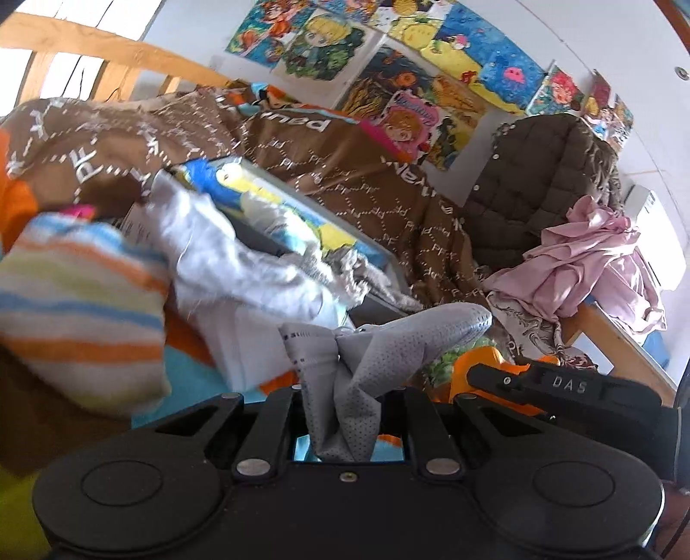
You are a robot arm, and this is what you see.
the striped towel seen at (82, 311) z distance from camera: 11.9cm
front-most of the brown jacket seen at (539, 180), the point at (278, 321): the point at (278, 321)
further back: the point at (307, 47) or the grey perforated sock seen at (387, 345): the point at (307, 47)
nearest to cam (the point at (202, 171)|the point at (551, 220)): the point at (202, 171)
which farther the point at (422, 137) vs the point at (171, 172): the point at (422, 137)
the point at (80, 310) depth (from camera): 11.9cm
